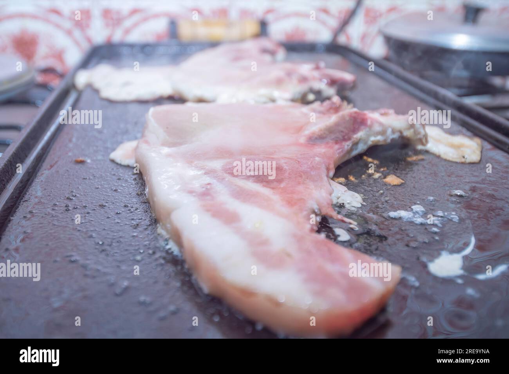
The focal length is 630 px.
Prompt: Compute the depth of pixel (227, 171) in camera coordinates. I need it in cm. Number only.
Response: 39.7

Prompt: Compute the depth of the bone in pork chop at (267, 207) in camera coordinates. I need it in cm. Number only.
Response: 36.4

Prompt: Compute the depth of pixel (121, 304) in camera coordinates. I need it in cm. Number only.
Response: 32.9

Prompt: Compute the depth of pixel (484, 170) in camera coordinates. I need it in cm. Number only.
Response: 44.6

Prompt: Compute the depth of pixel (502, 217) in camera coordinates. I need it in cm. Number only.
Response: 39.1

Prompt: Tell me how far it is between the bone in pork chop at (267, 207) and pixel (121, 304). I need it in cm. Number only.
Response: 9.8

